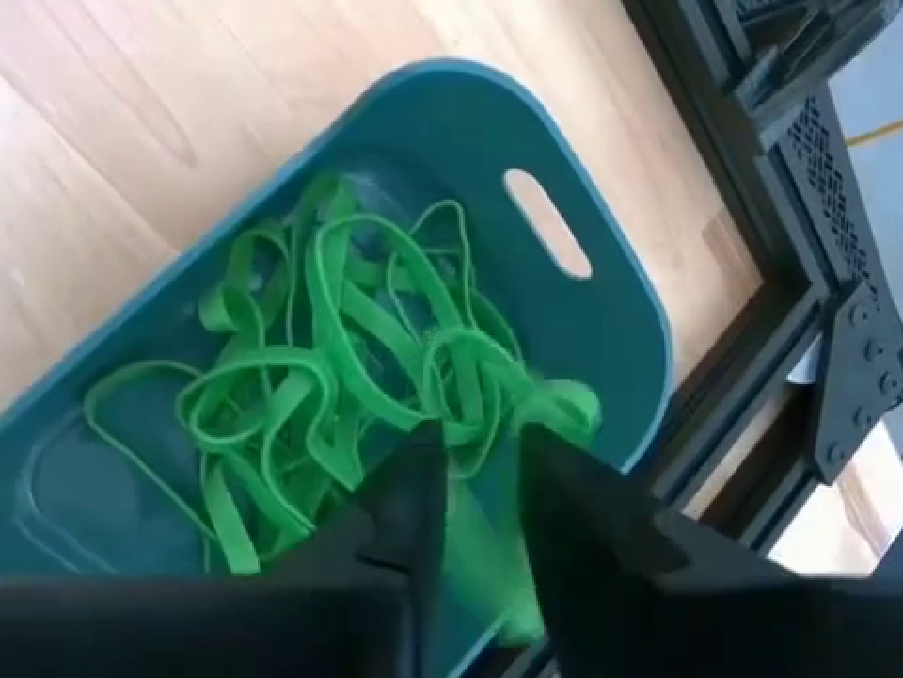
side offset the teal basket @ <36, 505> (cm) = left by 10.2
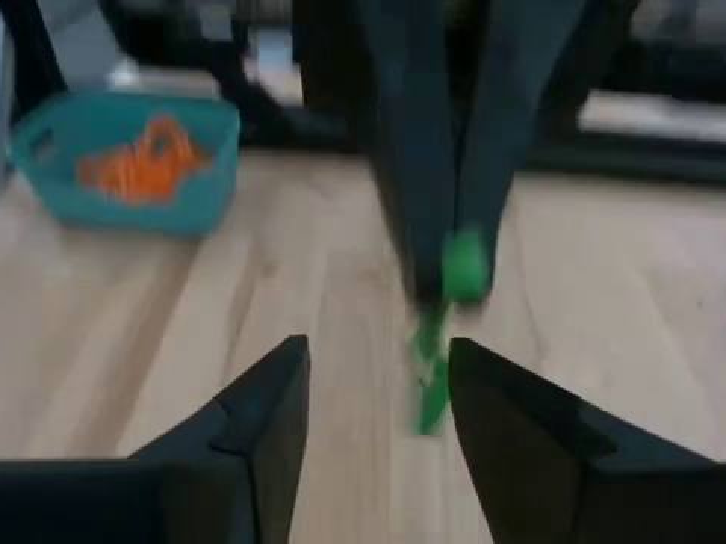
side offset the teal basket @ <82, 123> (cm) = left by 21.9
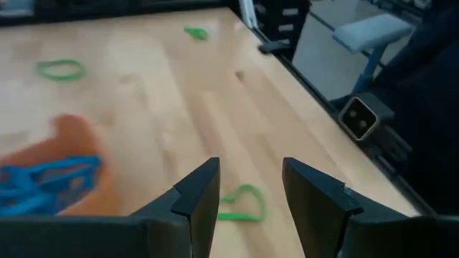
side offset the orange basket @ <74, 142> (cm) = left by 16.6
